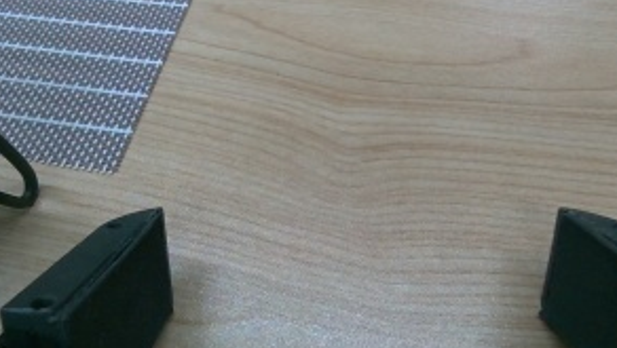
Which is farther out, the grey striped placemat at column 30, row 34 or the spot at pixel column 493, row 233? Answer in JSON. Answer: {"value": "grey striped placemat at column 30, row 34"}
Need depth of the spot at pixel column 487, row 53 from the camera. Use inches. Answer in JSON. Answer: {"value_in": 5.5}
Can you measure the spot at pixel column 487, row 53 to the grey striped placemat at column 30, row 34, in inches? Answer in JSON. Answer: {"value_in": 5.6}
